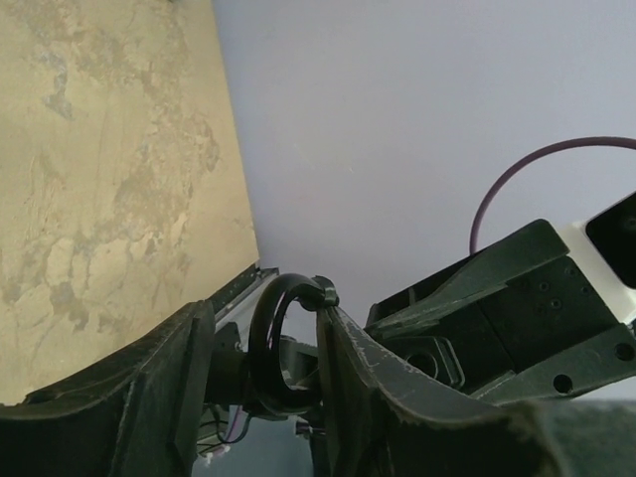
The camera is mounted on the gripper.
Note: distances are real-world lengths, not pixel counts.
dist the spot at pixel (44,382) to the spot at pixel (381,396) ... 0.350 m
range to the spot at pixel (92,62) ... 0.403 m
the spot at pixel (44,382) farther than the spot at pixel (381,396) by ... 0.249 m
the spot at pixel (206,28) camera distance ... 0.633 m
